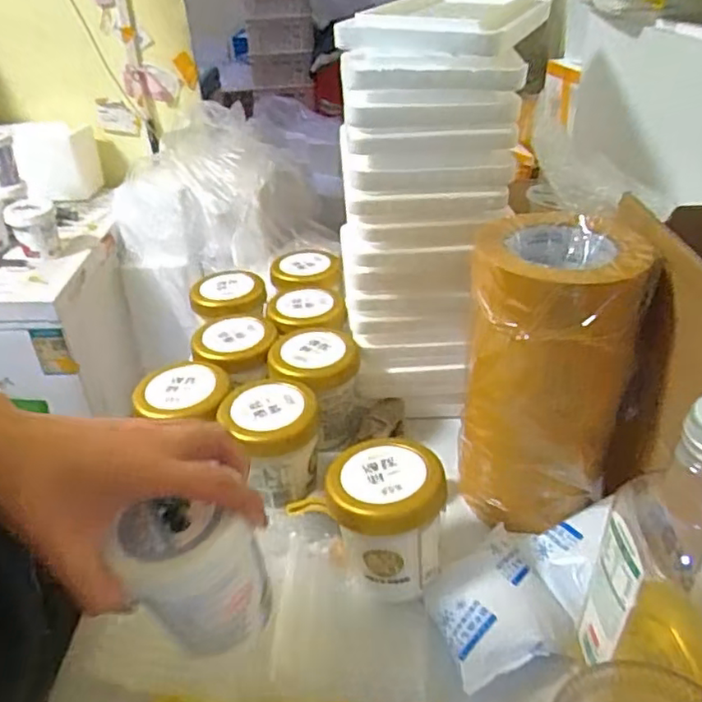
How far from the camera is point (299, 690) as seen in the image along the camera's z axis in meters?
0.434

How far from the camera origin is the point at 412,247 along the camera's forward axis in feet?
1.853

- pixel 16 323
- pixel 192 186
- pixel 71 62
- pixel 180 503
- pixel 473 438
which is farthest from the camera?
pixel 71 62

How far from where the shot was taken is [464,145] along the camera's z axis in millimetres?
516

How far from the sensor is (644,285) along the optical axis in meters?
0.416

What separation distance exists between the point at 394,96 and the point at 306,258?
1.016 ft

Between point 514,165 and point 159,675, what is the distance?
492 millimetres

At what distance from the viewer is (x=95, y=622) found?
0.478 meters

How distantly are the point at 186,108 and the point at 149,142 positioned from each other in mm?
134

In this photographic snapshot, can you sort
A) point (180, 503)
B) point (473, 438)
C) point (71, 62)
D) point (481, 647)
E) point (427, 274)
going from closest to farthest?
point (180, 503) < point (481, 647) < point (473, 438) < point (427, 274) < point (71, 62)

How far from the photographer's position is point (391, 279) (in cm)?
58.7

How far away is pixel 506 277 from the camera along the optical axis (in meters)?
0.428

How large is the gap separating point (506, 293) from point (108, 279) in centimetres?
117.1

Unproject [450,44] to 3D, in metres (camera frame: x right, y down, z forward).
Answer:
(0.079, -0.243, 0.487)

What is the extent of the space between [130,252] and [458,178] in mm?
1017

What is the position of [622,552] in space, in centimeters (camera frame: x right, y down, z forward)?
(15.8, 11.7, 35.6)

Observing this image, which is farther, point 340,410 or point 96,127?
point 96,127

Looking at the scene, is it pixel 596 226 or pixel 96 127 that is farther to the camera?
pixel 96 127

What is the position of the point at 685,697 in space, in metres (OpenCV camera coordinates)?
(0.194, 0.200, 0.354)

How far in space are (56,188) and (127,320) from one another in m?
0.366

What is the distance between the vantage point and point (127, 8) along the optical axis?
4.674 ft

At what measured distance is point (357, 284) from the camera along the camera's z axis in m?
0.591

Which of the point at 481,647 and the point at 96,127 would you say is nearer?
the point at 481,647
